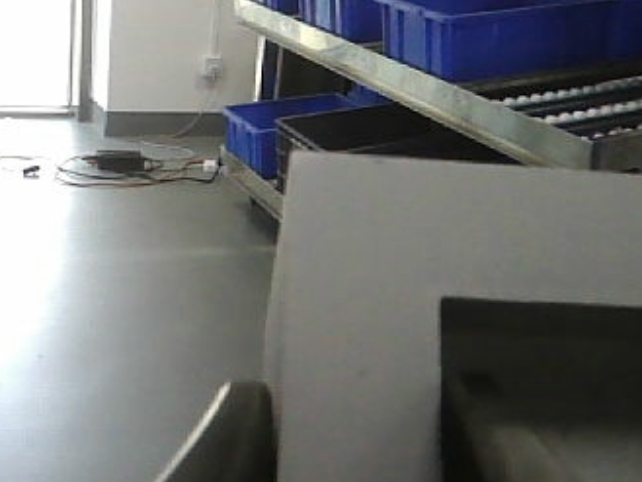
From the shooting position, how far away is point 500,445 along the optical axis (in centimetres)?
9.7

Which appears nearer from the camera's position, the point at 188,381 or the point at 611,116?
the point at 611,116

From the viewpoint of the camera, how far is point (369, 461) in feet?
0.336

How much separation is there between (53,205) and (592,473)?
11.059 ft

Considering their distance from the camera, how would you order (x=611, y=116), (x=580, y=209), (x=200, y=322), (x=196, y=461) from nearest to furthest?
(x=196, y=461) < (x=580, y=209) < (x=611, y=116) < (x=200, y=322)

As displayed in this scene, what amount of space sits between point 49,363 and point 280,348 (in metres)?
2.340

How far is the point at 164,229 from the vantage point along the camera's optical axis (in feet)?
10.642

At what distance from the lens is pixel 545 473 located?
92mm

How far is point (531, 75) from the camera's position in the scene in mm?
2203

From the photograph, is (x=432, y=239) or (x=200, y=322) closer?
(x=432, y=239)

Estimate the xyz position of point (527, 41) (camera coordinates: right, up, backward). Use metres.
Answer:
(0.477, 0.459, -2.187)

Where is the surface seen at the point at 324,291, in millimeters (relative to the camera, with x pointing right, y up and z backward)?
(0, -6, -108)

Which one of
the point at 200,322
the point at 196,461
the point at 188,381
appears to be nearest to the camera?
the point at 196,461

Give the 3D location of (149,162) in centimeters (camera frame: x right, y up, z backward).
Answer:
(-68.8, 31.5, -388.9)

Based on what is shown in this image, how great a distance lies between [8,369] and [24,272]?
0.581 metres

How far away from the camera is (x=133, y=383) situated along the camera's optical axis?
2.289 metres

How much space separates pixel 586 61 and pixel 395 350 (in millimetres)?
2308

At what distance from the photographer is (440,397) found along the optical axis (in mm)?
122

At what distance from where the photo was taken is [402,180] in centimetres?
11.6

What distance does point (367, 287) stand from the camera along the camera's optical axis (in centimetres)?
10.9

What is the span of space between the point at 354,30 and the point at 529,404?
2468mm

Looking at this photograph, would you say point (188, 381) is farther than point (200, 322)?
No

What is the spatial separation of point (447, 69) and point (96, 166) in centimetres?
204.3
